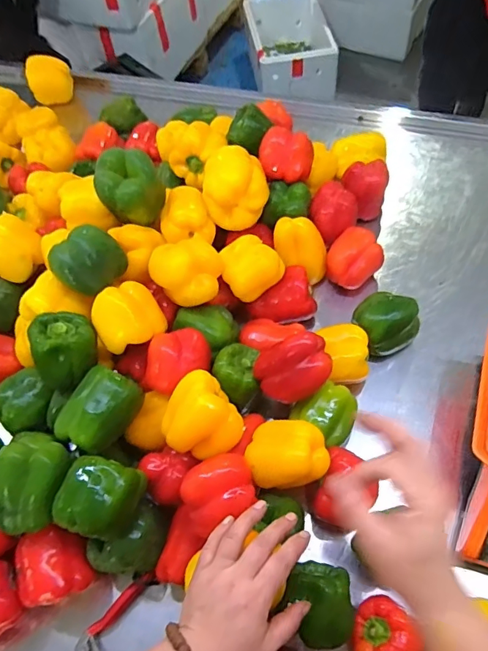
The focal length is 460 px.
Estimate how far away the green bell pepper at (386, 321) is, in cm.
66.8
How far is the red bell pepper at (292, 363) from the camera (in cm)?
56.0
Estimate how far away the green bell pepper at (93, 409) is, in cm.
55.0
